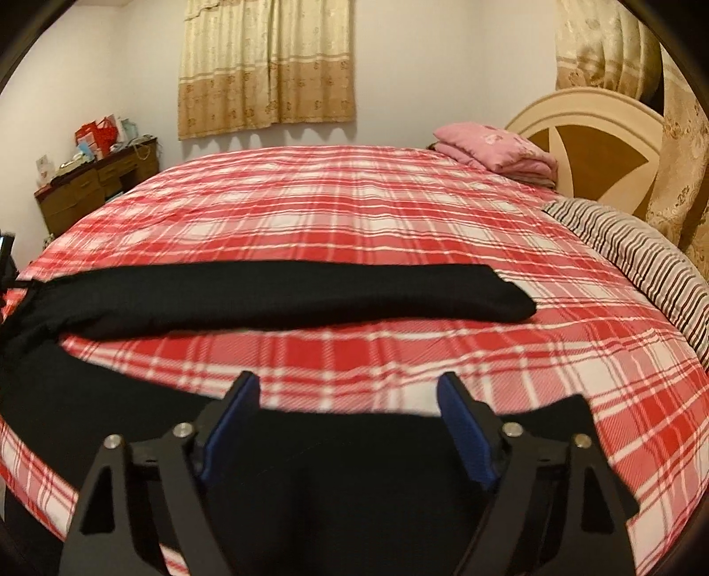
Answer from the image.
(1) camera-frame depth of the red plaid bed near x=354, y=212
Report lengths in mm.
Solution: about 482mm
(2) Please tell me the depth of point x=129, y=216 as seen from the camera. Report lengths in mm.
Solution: about 543mm
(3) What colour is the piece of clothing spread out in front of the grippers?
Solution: The piece of clothing is black.
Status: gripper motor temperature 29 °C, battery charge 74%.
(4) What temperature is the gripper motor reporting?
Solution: The gripper motor is reporting 29 °C.
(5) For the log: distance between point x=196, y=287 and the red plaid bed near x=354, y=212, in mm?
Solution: about 312mm
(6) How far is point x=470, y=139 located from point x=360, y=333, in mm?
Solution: about 1166mm
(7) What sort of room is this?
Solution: A bedroom
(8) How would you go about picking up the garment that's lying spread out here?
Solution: Pinch the fabric gently at an edge and lift slowly so it doesn't bunch up or drag the cover beneath it.
